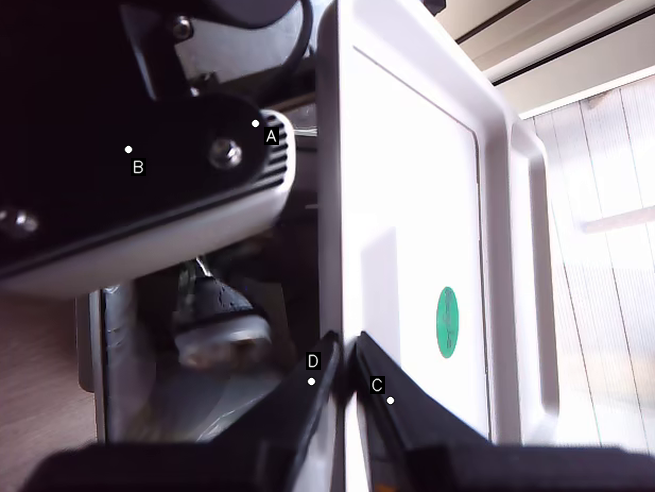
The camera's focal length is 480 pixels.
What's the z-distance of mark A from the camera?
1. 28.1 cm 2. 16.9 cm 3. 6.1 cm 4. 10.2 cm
4
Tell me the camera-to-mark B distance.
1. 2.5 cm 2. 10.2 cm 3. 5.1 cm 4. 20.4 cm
2
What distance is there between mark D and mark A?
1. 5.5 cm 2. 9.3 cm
1
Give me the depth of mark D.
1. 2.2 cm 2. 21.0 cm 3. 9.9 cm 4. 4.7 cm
3
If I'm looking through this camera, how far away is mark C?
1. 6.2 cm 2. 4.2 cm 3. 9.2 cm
3
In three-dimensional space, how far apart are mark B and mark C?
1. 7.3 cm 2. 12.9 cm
1
